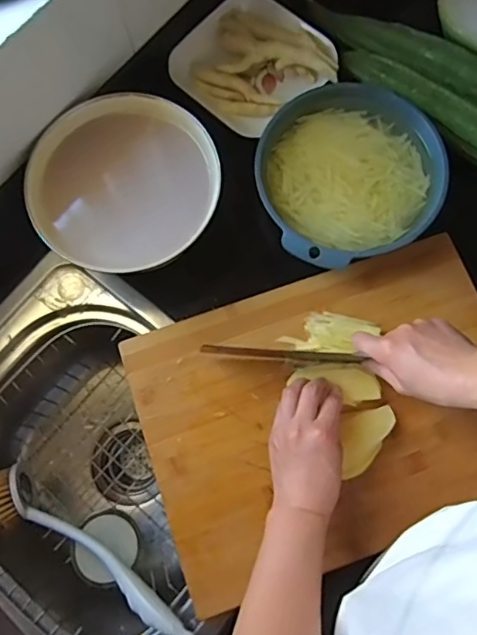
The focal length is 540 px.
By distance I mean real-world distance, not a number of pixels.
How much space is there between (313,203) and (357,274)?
95mm

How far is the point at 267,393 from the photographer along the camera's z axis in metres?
0.587

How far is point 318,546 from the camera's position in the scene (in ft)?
1.563

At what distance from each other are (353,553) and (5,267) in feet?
2.135

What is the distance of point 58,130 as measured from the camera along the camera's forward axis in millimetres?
553

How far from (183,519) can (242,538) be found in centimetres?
6.2

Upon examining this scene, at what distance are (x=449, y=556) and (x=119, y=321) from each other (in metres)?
0.415

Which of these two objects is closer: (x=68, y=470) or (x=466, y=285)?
(x=466, y=285)

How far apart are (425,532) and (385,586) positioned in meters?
0.062

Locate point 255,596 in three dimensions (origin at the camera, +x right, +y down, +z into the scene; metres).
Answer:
(0.013, 0.217, 0.442)

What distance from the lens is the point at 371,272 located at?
61.8 cm

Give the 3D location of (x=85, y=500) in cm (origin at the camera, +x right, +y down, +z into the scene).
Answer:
(-20.7, 24.7, 75.4)

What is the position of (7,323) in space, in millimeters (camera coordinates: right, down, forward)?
(-271, 6, 637)

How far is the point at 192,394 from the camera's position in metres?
0.592

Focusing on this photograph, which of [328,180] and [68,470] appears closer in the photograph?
[328,180]

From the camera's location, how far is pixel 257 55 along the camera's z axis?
0.658 metres

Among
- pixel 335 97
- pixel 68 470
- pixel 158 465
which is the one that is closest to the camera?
pixel 158 465

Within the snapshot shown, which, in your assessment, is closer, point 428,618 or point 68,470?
point 428,618

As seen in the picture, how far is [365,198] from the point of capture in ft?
2.011

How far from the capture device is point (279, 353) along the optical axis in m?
0.598

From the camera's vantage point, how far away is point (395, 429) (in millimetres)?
582

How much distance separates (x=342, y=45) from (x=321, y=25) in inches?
1.44

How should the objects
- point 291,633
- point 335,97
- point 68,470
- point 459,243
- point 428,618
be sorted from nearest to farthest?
point 428,618 → point 291,633 → point 335,97 → point 68,470 → point 459,243
